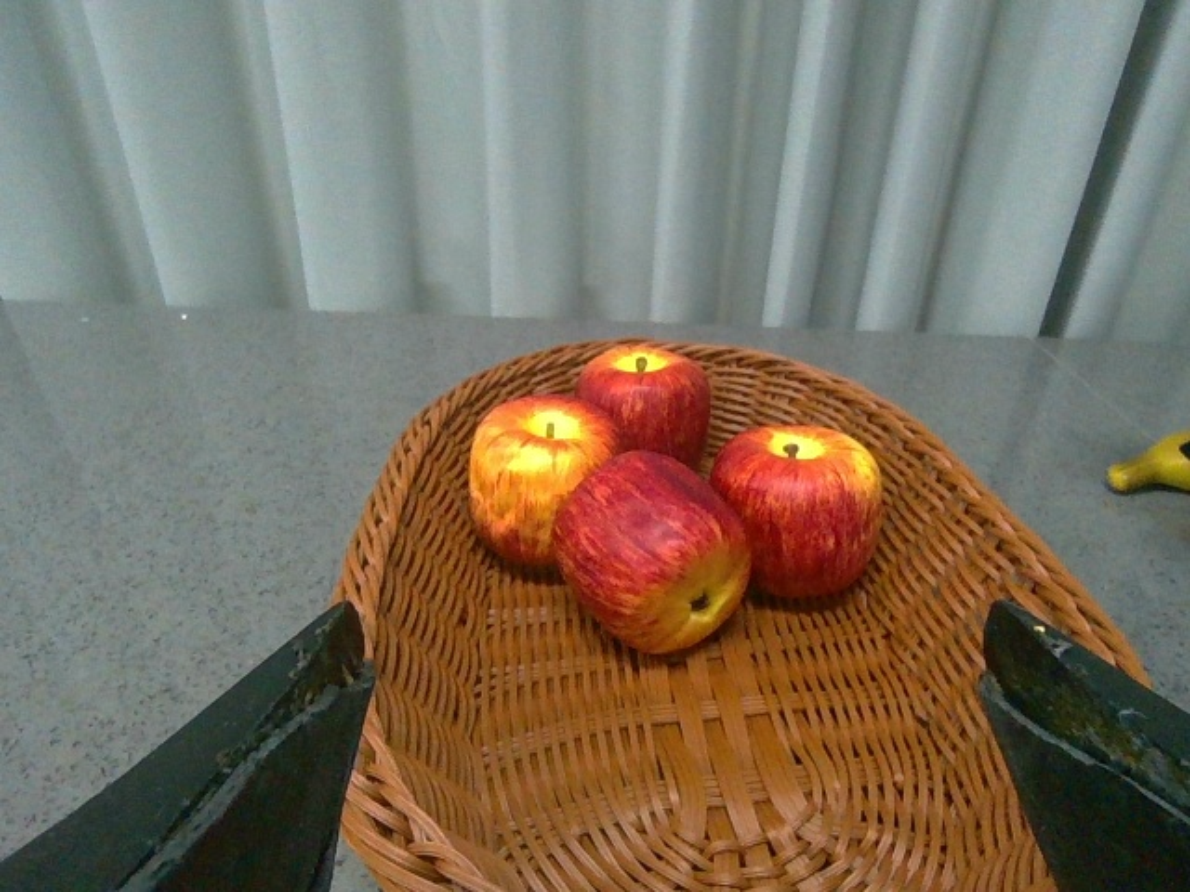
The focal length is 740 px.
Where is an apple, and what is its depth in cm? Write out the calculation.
Location: (651, 550)
Opposite edges: (586, 478), (718, 625)
Apparent size = √((718 − 586)² + (625 − 478)²) = 198 px
Physical size ≈ 7.3 cm
Distance from the camera = focal length × physical size ÷ apparent size = 740 × 7.3 ÷ 198 = 27.3 cm
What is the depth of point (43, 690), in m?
0.28
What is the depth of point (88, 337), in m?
0.60
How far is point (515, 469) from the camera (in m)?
0.29
